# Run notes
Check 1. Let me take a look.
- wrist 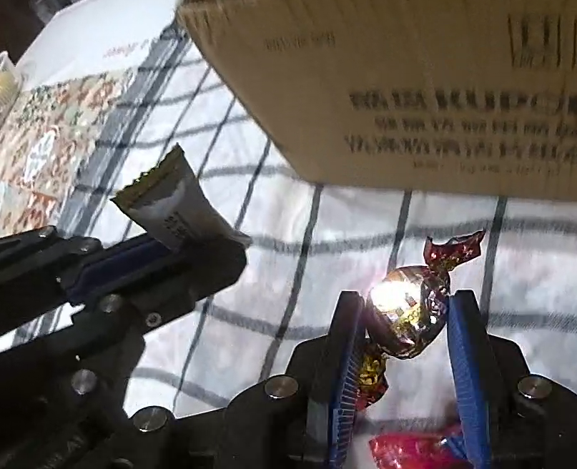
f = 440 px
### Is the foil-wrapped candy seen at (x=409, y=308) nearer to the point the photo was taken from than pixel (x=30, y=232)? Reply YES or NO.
YES

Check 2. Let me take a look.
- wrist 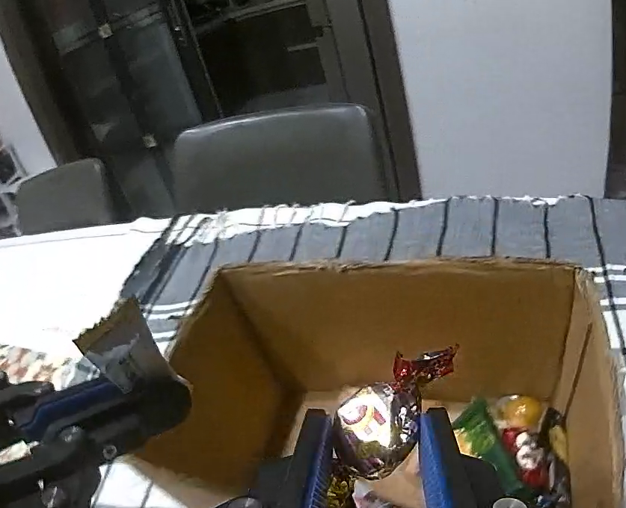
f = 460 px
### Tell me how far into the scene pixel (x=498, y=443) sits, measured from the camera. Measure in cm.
26.5 centimeters

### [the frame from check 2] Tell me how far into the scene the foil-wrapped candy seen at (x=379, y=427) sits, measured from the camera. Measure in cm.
11.5 centimeters

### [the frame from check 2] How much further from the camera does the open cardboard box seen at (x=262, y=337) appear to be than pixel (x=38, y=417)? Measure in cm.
21.1 centimeters

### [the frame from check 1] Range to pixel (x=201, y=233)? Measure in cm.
14.5 centimeters

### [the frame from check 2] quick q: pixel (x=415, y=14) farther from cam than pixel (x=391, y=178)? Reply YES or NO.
NO

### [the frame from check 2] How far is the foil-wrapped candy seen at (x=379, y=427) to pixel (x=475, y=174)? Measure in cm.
137.2 centimeters

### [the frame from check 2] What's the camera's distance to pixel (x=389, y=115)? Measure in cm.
133.7 centimeters

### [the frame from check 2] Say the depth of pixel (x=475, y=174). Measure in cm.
136.3 centimeters

